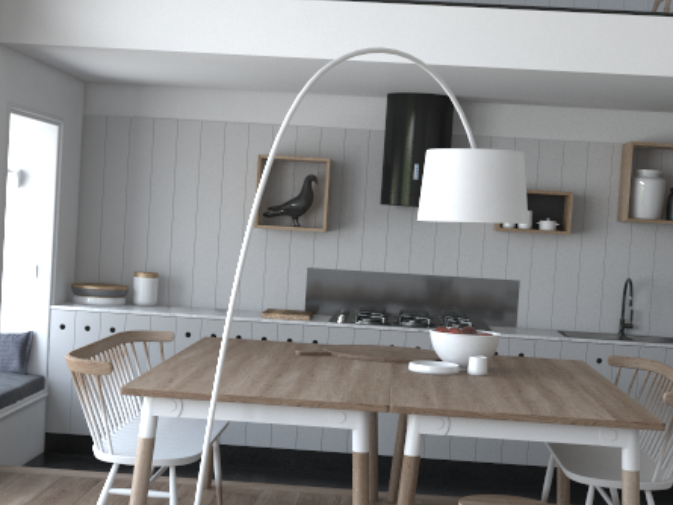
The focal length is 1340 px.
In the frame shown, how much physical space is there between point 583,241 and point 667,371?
2.62 meters

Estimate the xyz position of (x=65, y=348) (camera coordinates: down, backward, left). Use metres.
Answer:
(0.58, -8.03, 1.63)

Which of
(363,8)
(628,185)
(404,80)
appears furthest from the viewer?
(628,185)

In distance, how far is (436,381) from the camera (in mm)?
5319

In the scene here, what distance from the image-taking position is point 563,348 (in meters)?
7.88

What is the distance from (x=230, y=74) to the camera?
7.60 m

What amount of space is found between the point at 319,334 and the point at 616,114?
91.9 inches

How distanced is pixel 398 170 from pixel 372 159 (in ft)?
1.43

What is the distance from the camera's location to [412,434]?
463 cm

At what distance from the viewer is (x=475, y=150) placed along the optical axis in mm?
5269

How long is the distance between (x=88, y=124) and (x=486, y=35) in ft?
10.1

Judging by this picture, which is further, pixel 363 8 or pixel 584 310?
pixel 584 310

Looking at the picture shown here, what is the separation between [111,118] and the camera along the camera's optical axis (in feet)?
28.1

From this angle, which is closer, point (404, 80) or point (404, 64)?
point (404, 64)

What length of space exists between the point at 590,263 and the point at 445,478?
1.66 m

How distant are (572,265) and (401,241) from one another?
1086 mm

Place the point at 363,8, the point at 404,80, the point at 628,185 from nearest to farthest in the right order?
the point at 363,8, the point at 404,80, the point at 628,185

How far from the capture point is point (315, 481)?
7633 mm

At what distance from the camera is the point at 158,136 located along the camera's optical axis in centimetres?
854

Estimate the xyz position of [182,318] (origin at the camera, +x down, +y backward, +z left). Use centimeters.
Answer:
(39, -798, 93)

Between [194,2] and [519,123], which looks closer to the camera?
[194,2]

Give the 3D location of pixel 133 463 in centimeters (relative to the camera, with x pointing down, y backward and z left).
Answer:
(78, -488, 74)

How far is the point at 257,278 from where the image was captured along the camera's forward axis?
336 inches
